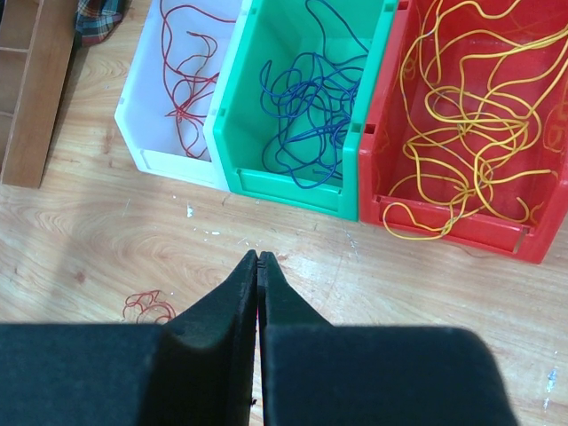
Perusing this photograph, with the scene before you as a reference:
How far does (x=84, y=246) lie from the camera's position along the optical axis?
45.9 centimetres

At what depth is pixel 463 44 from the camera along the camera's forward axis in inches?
11.99

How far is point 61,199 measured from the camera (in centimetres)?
49.4

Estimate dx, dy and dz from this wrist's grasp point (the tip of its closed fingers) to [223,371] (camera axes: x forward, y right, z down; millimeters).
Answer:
(-100, 1, 2)

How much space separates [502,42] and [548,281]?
7.14 inches

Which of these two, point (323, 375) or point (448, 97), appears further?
point (448, 97)

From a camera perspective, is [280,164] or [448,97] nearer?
[448,97]

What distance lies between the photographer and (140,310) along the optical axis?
1.329 ft

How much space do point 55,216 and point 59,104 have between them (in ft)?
0.545

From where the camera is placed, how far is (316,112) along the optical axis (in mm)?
355

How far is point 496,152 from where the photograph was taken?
11.22 inches

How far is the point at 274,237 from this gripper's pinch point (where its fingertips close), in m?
0.205

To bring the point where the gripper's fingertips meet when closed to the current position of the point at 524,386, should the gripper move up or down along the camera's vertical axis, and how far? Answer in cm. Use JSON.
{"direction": "down", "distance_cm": 9.8}

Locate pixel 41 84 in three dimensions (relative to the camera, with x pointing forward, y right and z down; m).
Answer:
(0.488, -0.318, -0.168)

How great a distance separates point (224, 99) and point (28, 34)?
428 mm

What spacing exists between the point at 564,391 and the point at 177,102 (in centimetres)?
41.4

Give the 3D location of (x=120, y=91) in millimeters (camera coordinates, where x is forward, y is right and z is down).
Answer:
(483, -210, -156)

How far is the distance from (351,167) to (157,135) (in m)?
0.230

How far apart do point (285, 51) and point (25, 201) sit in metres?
0.428

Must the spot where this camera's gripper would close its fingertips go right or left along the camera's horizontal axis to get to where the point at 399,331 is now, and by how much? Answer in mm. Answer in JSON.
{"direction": "right", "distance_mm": 19}

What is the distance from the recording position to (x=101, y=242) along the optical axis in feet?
1.469

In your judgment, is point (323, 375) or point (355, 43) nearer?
point (323, 375)

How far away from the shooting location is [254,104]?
1.080 feet

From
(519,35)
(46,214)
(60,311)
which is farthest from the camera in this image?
(46,214)

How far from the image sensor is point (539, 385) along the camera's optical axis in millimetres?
254

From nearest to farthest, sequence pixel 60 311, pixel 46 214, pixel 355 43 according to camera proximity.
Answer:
pixel 355 43
pixel 60 311
pixel 46 214

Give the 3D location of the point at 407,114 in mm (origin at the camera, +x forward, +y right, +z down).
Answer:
(297, 96, -76)
